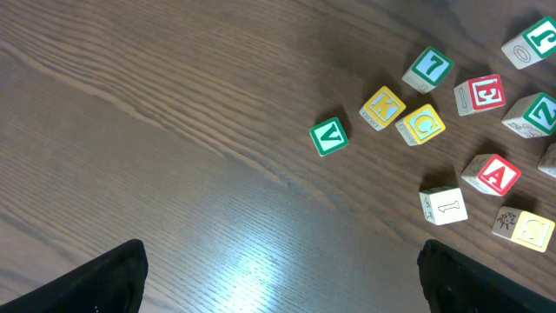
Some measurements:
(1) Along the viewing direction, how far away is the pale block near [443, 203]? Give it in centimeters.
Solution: 26.5 cm
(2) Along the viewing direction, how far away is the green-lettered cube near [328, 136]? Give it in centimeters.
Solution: 28.0 cm
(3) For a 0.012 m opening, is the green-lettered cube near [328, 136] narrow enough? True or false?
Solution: False
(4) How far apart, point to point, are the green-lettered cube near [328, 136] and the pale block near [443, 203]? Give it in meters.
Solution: 0.125 m
